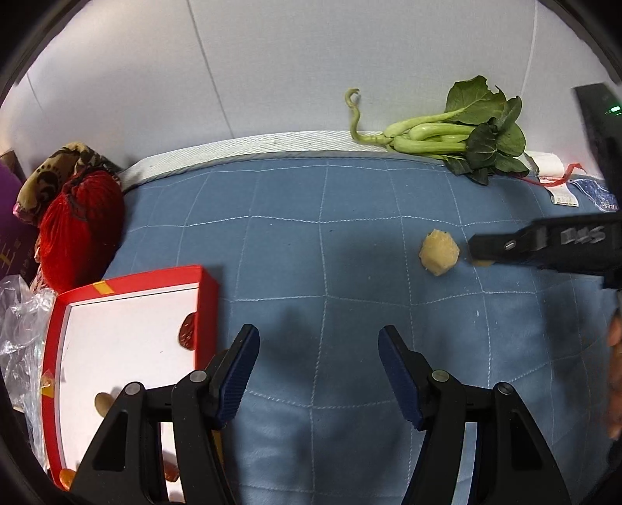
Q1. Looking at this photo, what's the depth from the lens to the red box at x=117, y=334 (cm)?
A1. about 15.4 cm

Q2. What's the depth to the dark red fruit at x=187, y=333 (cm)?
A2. about 13.7 cm

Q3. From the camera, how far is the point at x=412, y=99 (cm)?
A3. about 20.8 cm

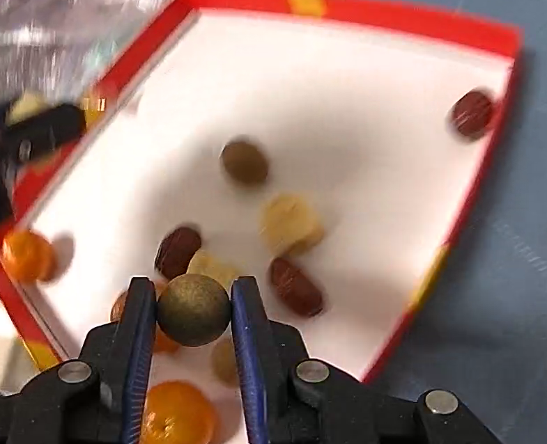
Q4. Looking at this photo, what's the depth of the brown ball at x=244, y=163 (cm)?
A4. about 20.1 cm

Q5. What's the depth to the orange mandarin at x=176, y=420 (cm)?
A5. about 14.8 cm

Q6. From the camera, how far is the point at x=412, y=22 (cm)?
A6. about 20.3 cm

